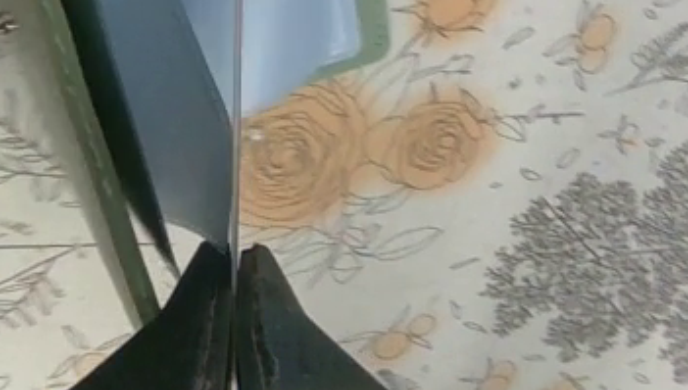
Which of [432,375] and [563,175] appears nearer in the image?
[563,175]

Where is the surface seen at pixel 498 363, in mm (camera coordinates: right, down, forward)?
(49, 54, 284)

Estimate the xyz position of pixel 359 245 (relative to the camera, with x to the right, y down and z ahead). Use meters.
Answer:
(0.004, 0.014, 0.237)

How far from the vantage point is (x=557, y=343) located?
29.1 centimetres

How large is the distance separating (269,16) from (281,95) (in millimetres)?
22

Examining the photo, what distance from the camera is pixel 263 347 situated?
0.10 metres

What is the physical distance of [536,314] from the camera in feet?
0.92

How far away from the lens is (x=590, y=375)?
30.6 centimetres

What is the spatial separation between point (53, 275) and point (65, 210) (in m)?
0.02

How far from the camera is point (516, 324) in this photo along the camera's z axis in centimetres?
27.8

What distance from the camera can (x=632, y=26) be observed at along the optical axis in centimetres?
23.5

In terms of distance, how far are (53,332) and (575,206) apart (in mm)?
154

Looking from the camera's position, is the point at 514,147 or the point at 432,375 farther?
the point at 432,375

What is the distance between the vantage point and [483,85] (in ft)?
0.74

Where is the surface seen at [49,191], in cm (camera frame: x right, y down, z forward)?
(-6.9, -0.1, 19.2)

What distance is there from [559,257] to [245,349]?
7.45 inches

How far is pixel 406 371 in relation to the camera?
0.27m

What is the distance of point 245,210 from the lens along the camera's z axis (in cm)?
21.7

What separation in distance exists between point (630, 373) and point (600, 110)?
0.11m
